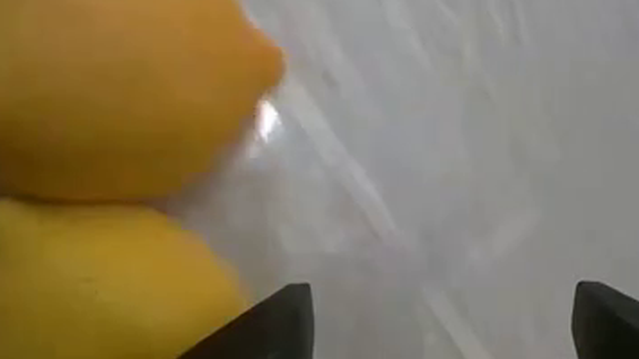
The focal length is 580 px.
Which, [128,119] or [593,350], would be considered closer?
[593,350]

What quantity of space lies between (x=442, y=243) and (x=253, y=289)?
5.8cm

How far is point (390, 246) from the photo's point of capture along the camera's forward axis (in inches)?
6.63

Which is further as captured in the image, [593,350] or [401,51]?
[401,51]

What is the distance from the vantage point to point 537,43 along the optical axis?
0.186 meters

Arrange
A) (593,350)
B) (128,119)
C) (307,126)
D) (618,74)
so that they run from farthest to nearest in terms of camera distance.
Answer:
(618,74), (307,126), (128,119), (593,350)

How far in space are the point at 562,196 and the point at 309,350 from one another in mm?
120

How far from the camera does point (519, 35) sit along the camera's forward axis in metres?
0.184

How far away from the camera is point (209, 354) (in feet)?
0.250

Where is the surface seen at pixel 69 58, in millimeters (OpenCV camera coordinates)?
(-42, -20, 103)

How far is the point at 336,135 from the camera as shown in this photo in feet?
0.548

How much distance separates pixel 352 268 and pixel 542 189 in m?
0.069

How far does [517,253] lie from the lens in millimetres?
179

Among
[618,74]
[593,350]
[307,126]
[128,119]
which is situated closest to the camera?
[593,350]

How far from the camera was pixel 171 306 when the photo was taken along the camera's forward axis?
10.4 centimetres

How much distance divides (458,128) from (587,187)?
0.170 feet

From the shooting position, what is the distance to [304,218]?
16.3 cm

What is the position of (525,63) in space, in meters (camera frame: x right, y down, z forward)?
(0.067, -0.038, 0.184)

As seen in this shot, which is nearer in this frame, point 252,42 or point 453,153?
point 252,42

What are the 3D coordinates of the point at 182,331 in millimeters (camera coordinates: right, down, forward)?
(-24, 27, 103)

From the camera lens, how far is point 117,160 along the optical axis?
0.368ft

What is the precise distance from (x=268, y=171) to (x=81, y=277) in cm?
6.7
